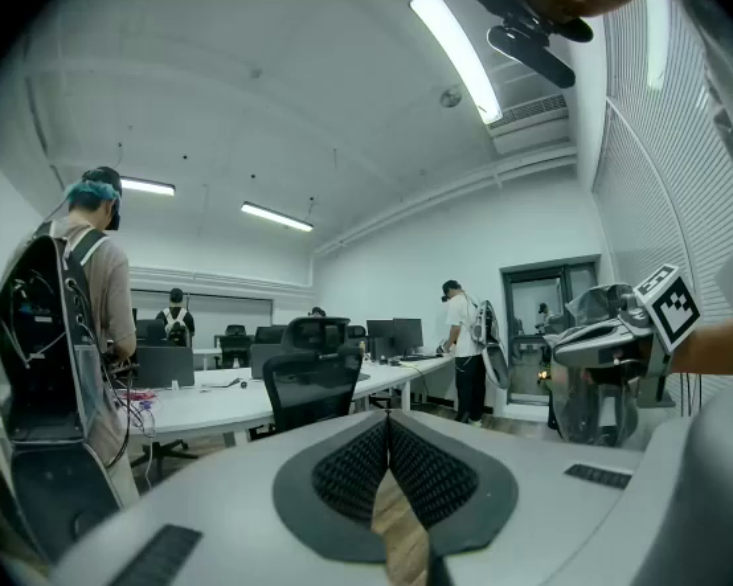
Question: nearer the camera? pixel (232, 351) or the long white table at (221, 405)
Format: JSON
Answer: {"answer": "long white table at (221, 405)"}

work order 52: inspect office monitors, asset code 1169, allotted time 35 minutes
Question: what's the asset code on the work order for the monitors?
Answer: 1169

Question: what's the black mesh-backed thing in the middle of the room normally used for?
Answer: it's for sitting on while working at a desk.

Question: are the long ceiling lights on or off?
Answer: switched on

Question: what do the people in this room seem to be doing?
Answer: working at desks with wearable backpack gear

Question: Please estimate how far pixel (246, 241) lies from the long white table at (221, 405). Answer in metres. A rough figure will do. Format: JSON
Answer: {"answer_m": 3.8}

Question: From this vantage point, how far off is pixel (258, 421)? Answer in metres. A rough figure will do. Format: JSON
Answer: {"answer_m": 0.7}

